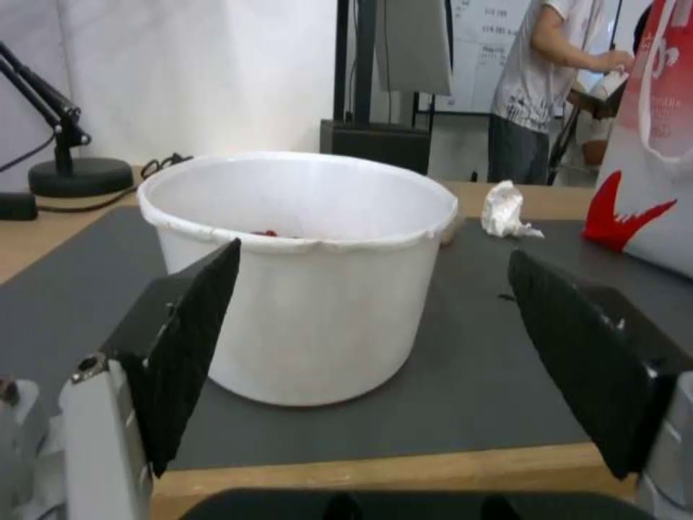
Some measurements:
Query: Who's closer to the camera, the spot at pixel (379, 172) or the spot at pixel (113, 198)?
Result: The spot at pixel (379, 172) is nearer.
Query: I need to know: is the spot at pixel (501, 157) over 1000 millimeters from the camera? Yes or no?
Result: yes
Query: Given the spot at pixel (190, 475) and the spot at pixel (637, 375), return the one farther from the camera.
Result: I'd go with the spot at pixel (190, 475).
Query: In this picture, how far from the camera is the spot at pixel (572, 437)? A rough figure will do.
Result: It's about 219 millimeters away.
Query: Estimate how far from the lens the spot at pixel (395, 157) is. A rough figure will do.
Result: It's 671 millimeters away.
